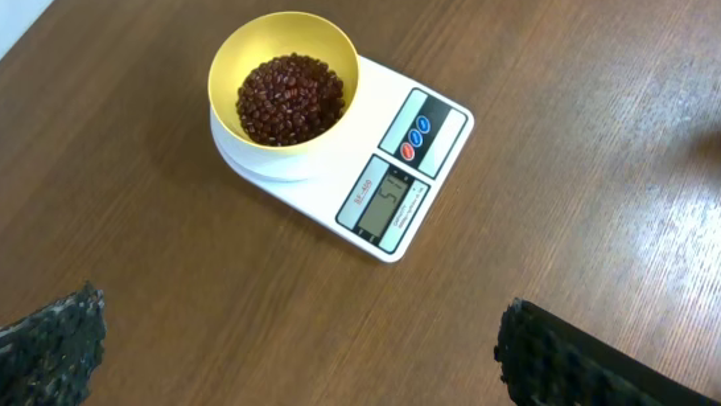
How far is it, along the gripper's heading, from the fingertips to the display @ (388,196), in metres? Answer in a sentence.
In the gripper's forward direction, the gap from the tips to the display @ (388,196) measures 0.243 metres.
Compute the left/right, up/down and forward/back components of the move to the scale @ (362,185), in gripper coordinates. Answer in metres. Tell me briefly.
You'd move 0.045 metres right, 0.099 metres down and 0.247 metres forward.
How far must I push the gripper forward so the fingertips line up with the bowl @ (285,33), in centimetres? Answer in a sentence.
Along the gripper's pointing direction, the bowl @ (285,33) lies ahead of the fingertips by 30.2 centimetres.
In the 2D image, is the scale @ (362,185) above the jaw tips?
Yes.
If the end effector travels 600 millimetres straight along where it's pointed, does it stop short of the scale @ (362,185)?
No
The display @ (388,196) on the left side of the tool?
No
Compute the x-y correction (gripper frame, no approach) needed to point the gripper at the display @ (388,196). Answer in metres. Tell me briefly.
Move 0.067 metres right and 0.107 metres down.
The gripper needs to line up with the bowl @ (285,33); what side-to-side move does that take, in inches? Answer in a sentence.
The lateral offset of the bowl @ (285,33) from the gripper fingertips is 0.8 inches left.
